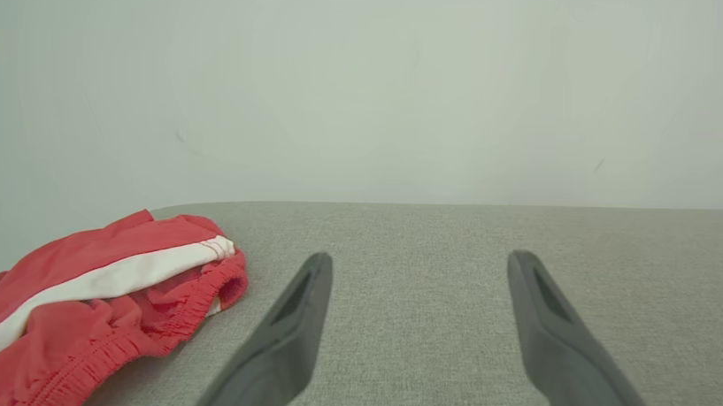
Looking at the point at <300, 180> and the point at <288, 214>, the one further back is the point at <300, 180>.
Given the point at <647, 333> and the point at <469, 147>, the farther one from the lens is the point at <469, 147>.
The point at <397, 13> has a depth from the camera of 54 cm.
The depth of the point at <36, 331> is 22 cm.
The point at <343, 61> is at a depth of 57 cm.
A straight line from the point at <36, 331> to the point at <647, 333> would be 34 cm long.
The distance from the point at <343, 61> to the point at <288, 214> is 23 cm.
